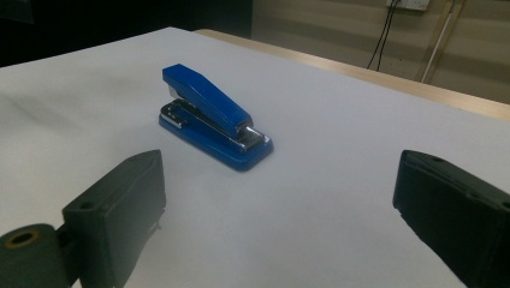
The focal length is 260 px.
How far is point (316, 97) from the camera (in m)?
0.340
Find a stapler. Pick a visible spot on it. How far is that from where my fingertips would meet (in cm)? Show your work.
Where the fingertips would meet: pixel (275, 158), depth ≈ 11.2 cm
Stapler: pixel (202, 117), depth ≈ 26.2 cm
Ahead = object depth − fingertip depth = 26.2 − 11.2 = 15.0 cm
Right of the fingertips ≈ -6.1 cm
Down from the fingertips ≈ -3.3 cm
Total distance = √(ahead² + right² + down²) = √(15.0² + (-6.1)² + (-3.3)²) = 16.5 cm
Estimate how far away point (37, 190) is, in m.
0.217
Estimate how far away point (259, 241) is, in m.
0.178
